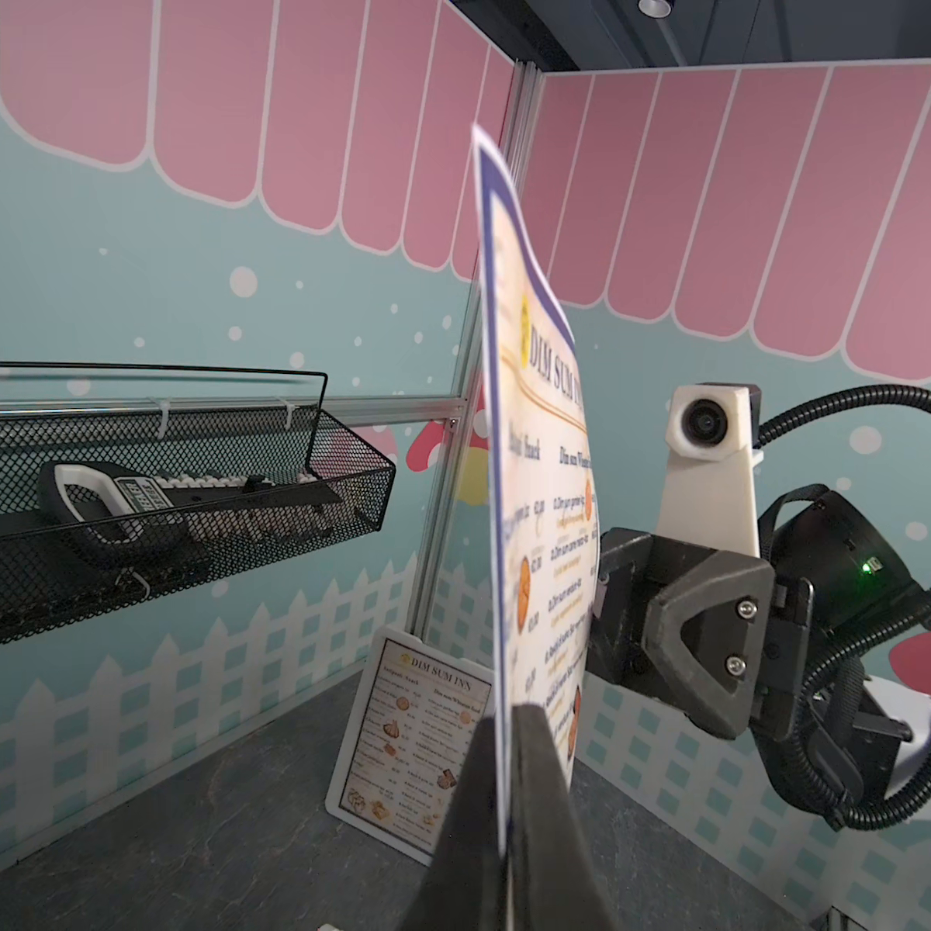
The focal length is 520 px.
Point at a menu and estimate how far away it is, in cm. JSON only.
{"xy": [424, 693], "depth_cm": 61.6}
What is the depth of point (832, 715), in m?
0.274
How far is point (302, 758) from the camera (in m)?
0.693
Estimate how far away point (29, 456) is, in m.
0.437
